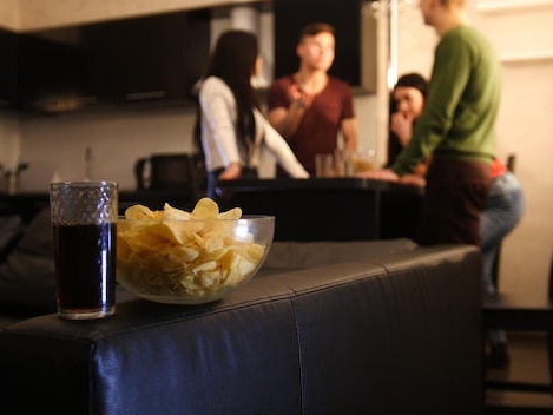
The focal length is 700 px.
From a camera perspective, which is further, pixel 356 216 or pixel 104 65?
pixel 104 65

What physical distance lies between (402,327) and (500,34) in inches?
136

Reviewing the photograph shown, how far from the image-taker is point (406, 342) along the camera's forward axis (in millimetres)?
1378

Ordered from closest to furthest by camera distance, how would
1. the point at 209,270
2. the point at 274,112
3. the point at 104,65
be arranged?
the point at 209,270 < the point at 274,112 < the point at 104,65

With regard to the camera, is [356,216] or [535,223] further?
[535,223]

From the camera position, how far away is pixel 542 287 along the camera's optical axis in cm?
426

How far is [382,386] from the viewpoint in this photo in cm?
127

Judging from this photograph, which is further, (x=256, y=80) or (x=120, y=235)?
(x=256, y=80)

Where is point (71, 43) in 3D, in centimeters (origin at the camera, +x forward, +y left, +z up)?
(536, 156, 125)

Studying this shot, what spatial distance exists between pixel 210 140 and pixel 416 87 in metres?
1.23

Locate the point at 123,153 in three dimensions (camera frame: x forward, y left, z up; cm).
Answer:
(548, 120, 42)

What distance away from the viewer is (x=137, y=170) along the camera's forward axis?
509cm

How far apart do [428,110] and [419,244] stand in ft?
1.45

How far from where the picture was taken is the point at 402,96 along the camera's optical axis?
3.64 meters

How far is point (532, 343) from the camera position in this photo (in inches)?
159

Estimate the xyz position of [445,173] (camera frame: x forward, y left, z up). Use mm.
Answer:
(2264, -553, 110)

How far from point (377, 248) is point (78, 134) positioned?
169 inches

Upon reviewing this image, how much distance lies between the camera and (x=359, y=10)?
4.39 metres

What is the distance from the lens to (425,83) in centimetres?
379

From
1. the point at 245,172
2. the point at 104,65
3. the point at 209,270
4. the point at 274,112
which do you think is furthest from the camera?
the point at 104,65

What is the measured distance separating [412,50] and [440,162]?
2.46 metres

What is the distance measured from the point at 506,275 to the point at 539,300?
81.3 inches

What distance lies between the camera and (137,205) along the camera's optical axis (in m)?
0.90
